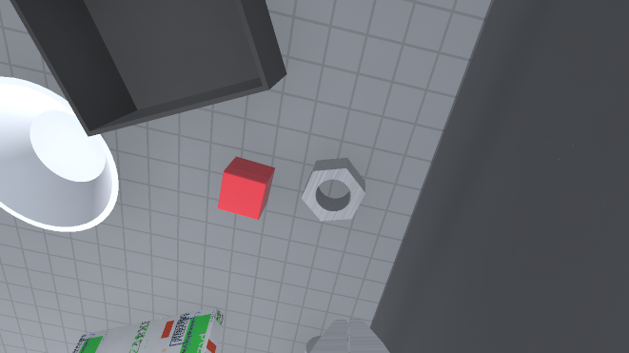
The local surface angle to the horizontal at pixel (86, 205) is 53 degrees.
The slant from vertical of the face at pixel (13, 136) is 37 degrees.
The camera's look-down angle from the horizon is 66 degrees.
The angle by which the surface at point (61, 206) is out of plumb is 37 degrees.
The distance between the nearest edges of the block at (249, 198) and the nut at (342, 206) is 2.4 cm.
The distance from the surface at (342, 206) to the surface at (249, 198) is 6.4 cm.
